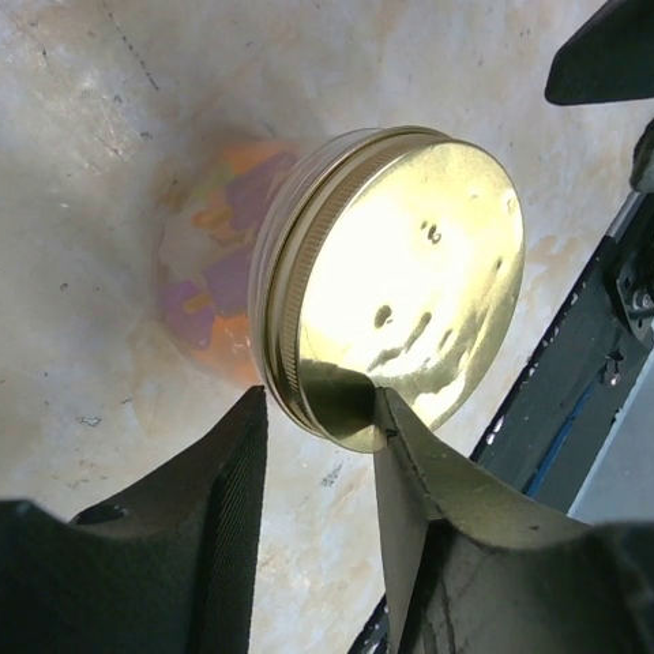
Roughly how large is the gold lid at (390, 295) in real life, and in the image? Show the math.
Physical size: about 7.6 cm
Opposite edges: (328, 438), (458, 141)
Size in the image = sqrt((458 - 328)^2 + (438 - 141)^2) = 324 px
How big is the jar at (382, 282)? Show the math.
Physical size: about 10.2 cm
Opposite edges: (203, 172), (496, 353)
Size in the image = sqrt((496 - 203)^2 + (353 - 172)^2) = 344 px
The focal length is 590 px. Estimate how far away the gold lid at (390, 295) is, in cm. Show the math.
Depth = focal length * physical size / size in the image = 590 * 7.6 / 324 = 13.8 cm
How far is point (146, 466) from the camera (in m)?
0.186
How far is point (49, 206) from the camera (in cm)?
15.4
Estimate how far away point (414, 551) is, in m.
0.085
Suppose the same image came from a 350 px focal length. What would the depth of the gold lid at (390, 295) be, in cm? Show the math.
Depth = focal length * physical size / size in the image = 350 * 7.6 / 324 = 8.2 cm
